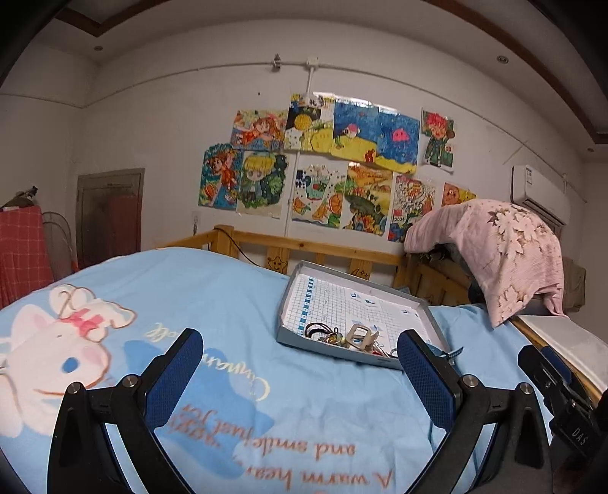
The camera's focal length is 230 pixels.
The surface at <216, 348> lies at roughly 30.4 cm from the camera.
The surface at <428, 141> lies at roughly 106.2 cm from the camera.
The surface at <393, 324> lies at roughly 47.9 cm from the camera.
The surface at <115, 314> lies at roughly 26.5 cm from the camera.
